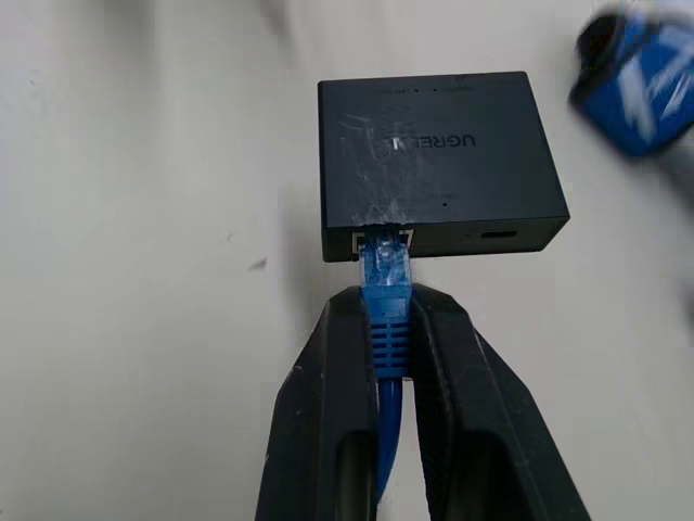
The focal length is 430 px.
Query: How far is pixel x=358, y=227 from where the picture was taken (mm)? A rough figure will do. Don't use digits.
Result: ninety-two millimetres
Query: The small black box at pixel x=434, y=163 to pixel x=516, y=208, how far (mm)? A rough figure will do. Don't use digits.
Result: twenty-one millimetres
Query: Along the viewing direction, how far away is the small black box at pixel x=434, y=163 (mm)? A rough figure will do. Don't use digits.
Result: ninety-eight millimetres
